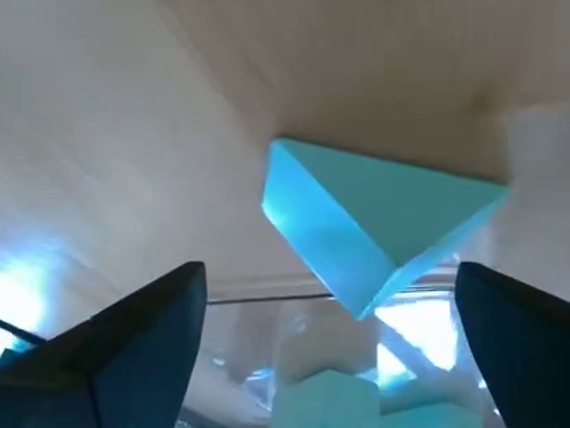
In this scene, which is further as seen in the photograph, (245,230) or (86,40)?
(245,230)

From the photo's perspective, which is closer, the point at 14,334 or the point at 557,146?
the point at 557,146

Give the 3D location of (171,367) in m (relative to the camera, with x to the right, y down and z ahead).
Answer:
(-0.021, 0.028, 0.084)

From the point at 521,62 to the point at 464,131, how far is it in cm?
1.9

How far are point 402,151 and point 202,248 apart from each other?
3.02 inches

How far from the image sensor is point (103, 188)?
0.13 meters

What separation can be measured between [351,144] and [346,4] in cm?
3.4

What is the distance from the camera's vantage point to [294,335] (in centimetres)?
19.8

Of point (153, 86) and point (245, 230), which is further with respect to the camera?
point (245, 230)

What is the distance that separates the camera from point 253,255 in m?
0.15

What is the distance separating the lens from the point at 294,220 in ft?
0.35

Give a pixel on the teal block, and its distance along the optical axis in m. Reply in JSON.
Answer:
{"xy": [372, 222], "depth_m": 0.091}

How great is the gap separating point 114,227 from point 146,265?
24 millimetres

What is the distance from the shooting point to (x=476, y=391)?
0.23 meters

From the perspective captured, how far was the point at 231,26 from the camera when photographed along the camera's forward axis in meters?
0.08

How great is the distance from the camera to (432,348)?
0.19 metres

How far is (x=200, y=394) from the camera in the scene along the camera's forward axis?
0.987 ft

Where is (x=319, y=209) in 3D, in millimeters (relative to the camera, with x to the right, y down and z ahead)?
(8, -1, 97)
